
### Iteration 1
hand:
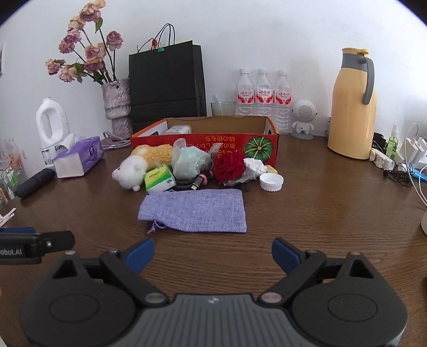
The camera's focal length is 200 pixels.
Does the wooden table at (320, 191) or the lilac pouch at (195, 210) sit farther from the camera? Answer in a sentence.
Comparing the lilac pouch at (195, 210) and the wooden table at (320, 191), the more distant object is the wooden table.
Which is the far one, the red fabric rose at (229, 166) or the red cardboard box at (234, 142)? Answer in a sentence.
Between the red cardboard box at (234, 142) and the red fabric rose at (229, 166), the one that lies farther from the camera is the red cardboard box.

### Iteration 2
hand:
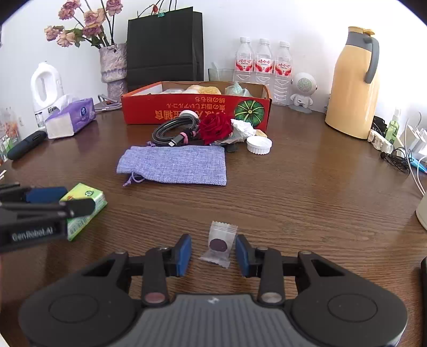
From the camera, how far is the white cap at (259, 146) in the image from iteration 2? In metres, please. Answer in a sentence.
The range from the camera to the white cap at (259, 146) in the image from iteration 2 is 0.296 m.
